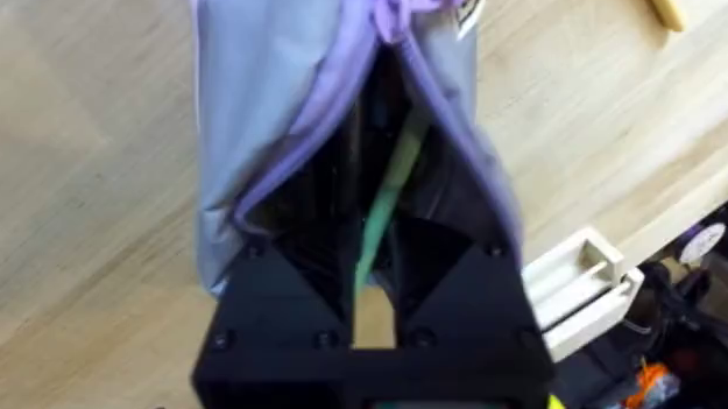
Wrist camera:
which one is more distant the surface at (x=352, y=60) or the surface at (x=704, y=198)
surface at (x=704, y=198)
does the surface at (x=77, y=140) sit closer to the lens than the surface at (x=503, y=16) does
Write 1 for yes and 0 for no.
1
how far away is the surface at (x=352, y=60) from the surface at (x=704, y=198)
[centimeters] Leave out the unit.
52.3
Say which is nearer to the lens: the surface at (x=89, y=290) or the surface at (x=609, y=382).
surface at (x=89, y=290)
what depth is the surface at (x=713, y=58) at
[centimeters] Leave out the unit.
30.7
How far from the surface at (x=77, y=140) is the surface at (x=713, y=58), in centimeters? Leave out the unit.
40.3
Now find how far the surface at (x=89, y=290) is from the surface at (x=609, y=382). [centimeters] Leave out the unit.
120.8
